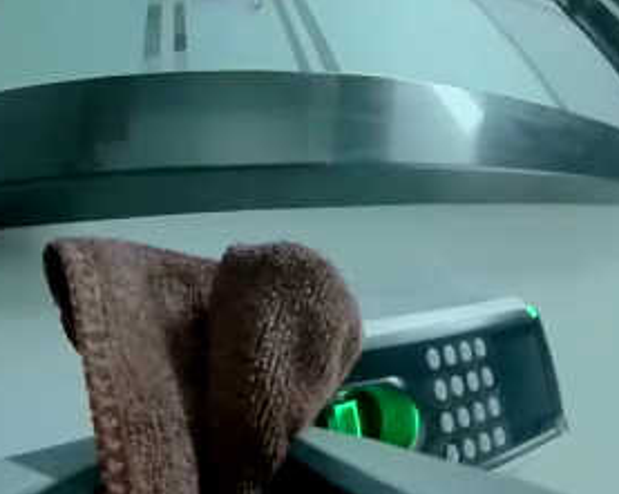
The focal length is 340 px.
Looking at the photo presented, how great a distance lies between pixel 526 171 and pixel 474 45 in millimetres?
409

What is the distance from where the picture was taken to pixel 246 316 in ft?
0.23

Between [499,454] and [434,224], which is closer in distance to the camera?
[499,454]

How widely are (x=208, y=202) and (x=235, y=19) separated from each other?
1.106ft

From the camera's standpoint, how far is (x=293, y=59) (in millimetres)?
354

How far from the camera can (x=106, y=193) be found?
146 millimetres

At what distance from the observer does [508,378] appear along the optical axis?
0.15m

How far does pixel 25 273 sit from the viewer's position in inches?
5.09

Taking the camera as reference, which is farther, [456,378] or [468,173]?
[468,173]

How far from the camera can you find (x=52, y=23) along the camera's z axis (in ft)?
1.01

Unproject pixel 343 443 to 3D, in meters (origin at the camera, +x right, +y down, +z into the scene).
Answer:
(0.010, 0.048, 0.078)

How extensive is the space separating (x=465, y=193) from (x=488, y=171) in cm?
2.1

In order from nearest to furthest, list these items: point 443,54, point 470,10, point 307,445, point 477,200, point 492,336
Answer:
point 307,445, point 492,336, point 477,200, point 443,54, point 470,10

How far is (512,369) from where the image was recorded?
0.507 ft

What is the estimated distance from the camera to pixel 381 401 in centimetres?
12.8

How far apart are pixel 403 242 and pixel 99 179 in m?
0.17

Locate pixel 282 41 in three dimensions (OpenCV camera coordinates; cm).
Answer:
(-2.2, -24.5, 36.9)
